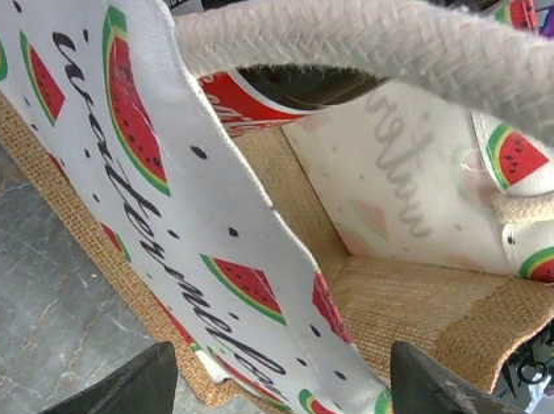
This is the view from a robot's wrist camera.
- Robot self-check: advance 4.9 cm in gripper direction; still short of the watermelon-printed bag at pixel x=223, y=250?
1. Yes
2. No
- 2.
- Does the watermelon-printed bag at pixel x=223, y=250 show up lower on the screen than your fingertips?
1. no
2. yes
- 1.
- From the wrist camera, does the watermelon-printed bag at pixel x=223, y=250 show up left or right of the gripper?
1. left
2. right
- 1.
